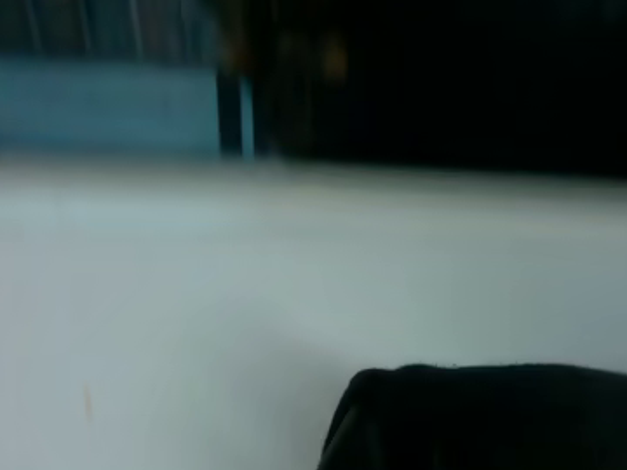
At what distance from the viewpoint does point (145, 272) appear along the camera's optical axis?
44.7 centimetres

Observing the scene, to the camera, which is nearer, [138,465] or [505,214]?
[505,214]

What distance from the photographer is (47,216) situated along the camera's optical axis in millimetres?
434

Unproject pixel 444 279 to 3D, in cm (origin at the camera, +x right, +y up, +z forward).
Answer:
(10.2, -3.5, 43.1)

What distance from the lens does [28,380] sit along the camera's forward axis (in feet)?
1.65

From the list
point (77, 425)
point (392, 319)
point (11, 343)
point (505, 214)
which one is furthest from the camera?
point (77, 425)

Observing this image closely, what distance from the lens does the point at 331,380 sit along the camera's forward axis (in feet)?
1.59

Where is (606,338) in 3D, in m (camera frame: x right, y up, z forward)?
(0.246, -0.088, 0.444)

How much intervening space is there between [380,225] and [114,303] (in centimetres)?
21.3

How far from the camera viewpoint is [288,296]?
44.9 centimetres

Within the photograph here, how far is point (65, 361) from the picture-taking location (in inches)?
19.37

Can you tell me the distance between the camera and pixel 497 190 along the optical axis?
16.42 inches

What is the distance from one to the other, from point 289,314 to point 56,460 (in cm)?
26.6

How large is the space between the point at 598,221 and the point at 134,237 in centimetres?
34.5

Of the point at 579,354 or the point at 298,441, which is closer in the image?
the point at 579,354

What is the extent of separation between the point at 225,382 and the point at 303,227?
161mm

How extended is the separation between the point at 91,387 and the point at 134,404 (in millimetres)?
37

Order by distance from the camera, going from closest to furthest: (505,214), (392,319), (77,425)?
(505,214) → (392,319) → (77,425)

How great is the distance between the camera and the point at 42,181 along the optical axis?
0.43 m

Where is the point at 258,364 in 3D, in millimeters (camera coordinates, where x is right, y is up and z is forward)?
(-43, -107, 482)

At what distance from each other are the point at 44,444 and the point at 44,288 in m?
0.17

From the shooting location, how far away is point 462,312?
1.451ft

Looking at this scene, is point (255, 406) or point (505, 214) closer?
point (505, 214)
